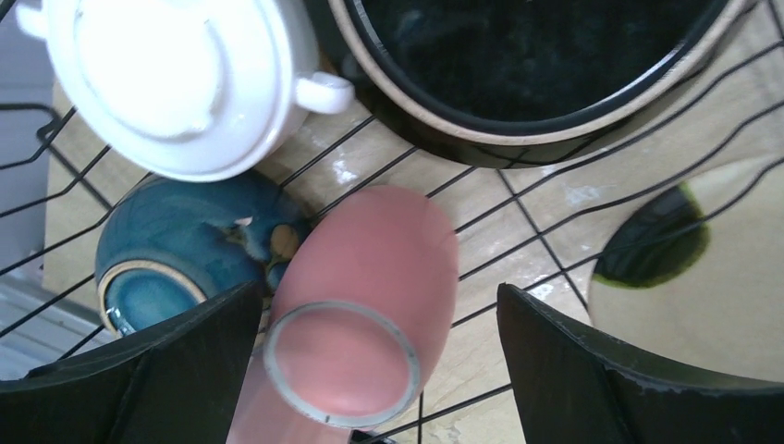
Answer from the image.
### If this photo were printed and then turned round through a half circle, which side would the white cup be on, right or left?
Right

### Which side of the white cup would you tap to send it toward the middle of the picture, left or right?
Left

